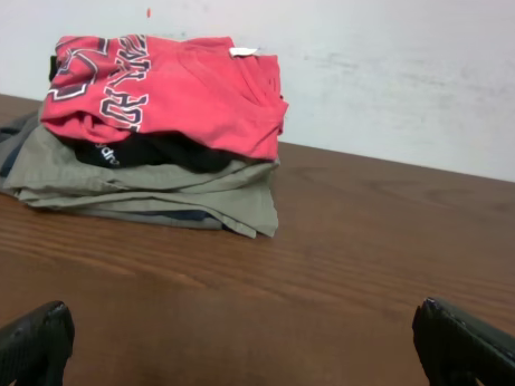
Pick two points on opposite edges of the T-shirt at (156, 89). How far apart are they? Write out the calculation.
Physical size ≈ 23.1 cm
Edges: (53, 80), (284, 102)
Apparent size = sqrt((284 - 53)^2 + (102 - 80)^2) = 232 px
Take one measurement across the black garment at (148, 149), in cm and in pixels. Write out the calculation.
Physical size ≈ 17.1 cm
Edges: (67, 145), (238, 155)
Apparent size = sqrt((238 - 67)^2 + (155 - 145)^2) = 171 px
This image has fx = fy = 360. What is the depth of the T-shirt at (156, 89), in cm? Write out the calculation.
Depth = focal length * physical size / apparent size = 360 * 23.1 / 232 = 35.8 cm
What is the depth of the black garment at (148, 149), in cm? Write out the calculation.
Depth = focal length * physical size / apparent size = 360 * 17.1 / 171 = 36.0 cm
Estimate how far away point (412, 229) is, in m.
0.457
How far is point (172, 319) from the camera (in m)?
0.290
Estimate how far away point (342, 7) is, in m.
0.523
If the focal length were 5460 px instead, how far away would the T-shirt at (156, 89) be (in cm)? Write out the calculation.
Depth = focal length * physical size / apparent size = 5460 * 23.1 / 232 = 543.6 cm
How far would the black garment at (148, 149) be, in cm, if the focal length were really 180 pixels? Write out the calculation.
Depth = focal length * physical size / apparent size = 180 * 17.1 / 171 = 18.0 cm
